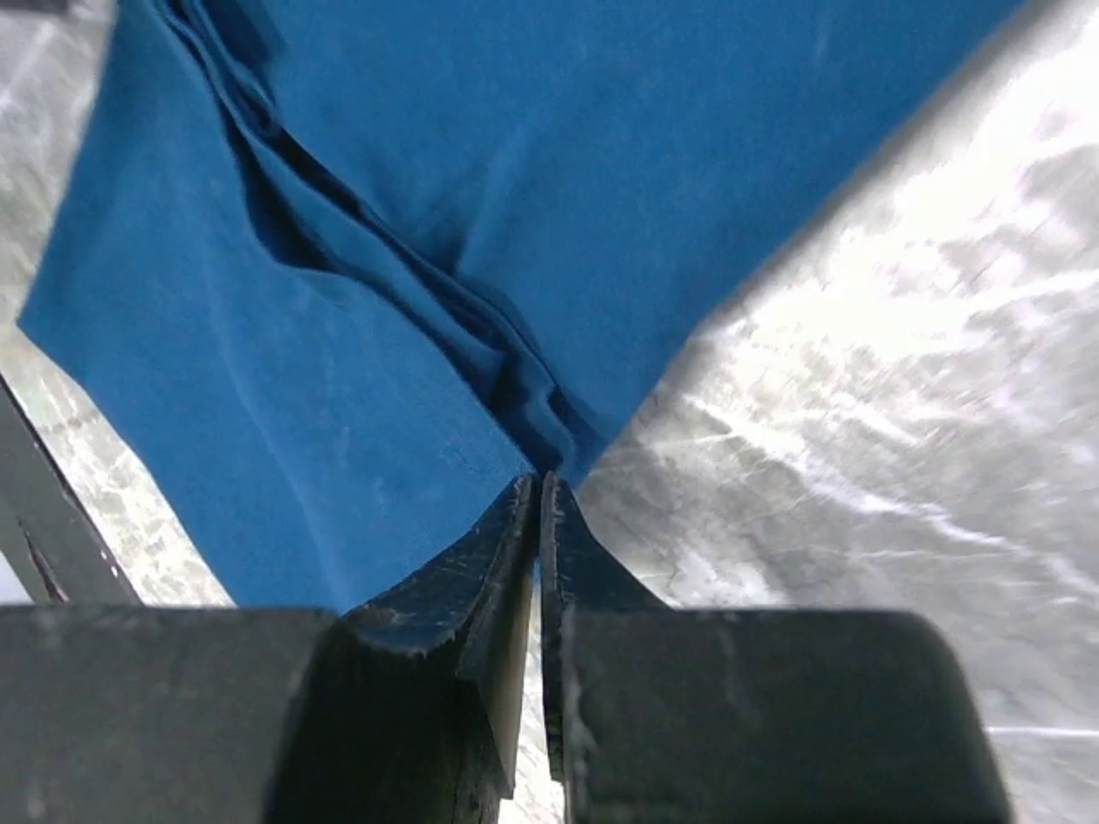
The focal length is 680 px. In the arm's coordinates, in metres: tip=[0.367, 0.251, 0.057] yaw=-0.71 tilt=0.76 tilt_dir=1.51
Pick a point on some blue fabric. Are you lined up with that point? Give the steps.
Blue fabric: pixel (383, 253)
Where the gripper would land if lowered straight down: (602, 449)
Offset right in the image ≈ -0.065 m
Offset up in the image ≈ 0.048 m
Image right, in the arm's axes = (cos(yaw), sin(yaw)) = (cos(-0.71), sin(-0.71)) = (0.758, -0.652)
Image up, in the arm's axes = (-sin(yaw), cos(yaw)) = (0.652, 0.758)
Move = offset right × image right + offset up × image up = -0.065 × (0.758, -0.652) + 0.048 × (0.652, 0.758) = (-0.018, 0.079) m
New position = tip + move = (0.367, 0.251) + (-0.018, 0.079) = (0.349, 0.330) m
Length of the move = √((-0.018)² + 0.079²) = 0.081 m
Lined up (within 0.02 m)? 0.081 ≥ 0.02, so no
